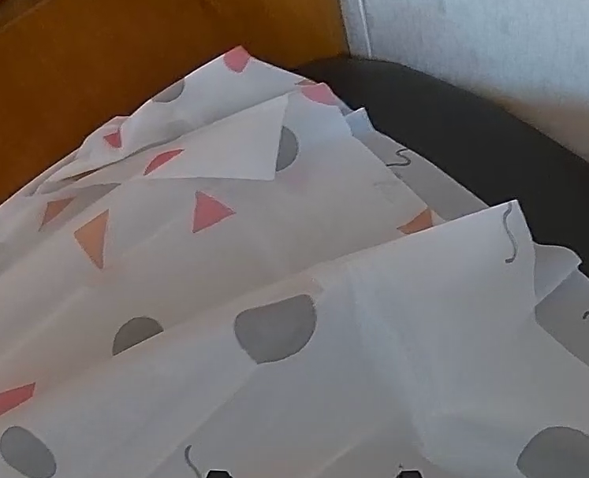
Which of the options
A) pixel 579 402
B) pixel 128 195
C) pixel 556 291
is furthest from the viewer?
pixel 128 195

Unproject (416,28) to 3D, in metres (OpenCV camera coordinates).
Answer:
(0.100, -0.186, 0.381)

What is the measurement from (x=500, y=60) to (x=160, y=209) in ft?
0.850

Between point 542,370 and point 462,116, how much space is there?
7.96 inches

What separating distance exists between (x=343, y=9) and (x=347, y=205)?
272mm

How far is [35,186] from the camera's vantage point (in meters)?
0.352

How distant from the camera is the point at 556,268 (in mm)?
214

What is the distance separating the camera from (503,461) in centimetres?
14.1

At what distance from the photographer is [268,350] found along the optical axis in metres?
0.169

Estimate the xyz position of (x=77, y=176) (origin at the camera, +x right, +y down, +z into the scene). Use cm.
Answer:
(-15.8, -5.3, 33.3)

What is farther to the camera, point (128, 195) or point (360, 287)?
point (128, 195)

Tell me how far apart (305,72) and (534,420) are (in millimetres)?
369

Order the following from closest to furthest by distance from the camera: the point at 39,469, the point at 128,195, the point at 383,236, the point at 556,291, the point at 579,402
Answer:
the point at 579,402, the point at 39,469, the point at 556,291, the point at 383,236, the point at 128,195

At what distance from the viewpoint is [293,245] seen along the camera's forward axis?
0.262m

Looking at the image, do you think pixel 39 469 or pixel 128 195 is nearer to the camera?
pixel 39 469

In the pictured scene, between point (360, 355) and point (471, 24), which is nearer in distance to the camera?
point (360, 355)

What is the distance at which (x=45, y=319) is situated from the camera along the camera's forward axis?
263 mm

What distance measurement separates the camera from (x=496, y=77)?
0.333 m

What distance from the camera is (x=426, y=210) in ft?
0.869

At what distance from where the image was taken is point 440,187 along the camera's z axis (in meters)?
0.275

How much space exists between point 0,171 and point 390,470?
1.169 ft

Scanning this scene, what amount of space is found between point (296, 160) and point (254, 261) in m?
0.074

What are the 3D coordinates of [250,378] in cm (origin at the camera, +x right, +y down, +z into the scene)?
(-1.6, 5.0, 17.1)
